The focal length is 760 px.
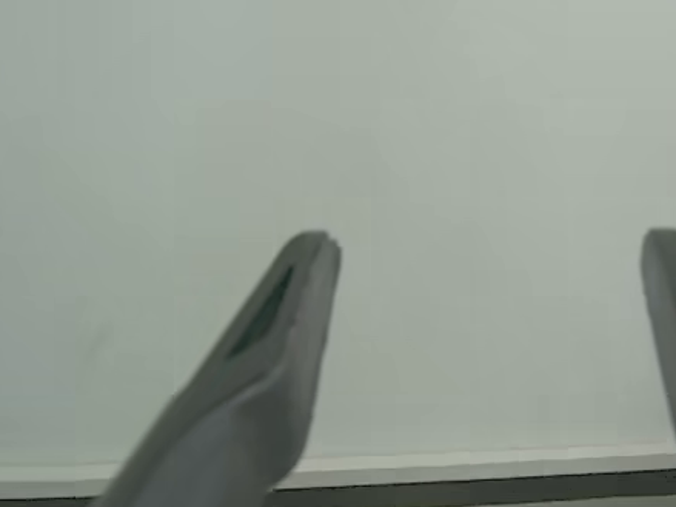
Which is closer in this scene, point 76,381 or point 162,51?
point 162,51

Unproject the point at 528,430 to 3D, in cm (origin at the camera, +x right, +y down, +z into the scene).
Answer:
(18.3, 17.0, 71.2)

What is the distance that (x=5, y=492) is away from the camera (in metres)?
0.687

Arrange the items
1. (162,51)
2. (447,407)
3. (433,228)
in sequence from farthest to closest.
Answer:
(447,407)
(433,228)
(162,51)

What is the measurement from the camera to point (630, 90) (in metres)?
0.526

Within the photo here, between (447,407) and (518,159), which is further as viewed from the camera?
(447,407)

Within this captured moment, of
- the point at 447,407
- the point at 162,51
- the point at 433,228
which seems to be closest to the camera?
the point at 162,51

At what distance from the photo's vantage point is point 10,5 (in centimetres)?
48.2

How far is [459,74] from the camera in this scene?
51.6 cm

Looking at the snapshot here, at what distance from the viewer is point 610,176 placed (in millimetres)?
566

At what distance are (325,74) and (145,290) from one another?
218mm

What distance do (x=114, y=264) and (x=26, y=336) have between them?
0.309ft

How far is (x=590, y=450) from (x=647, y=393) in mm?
84

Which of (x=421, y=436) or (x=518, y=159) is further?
(x=421, y=436)

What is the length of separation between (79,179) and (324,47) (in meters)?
0.192

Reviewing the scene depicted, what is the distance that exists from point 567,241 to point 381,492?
309mm

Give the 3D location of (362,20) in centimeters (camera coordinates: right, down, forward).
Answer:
(1.6, -15.5, 49.3)

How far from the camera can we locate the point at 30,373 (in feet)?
2.085

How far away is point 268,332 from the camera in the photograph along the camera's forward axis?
92 mm

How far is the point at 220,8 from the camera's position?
486mm

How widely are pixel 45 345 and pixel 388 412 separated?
28.3 cm

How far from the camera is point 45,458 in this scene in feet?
2.246

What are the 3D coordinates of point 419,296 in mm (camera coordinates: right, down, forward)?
(68, 35, 619)
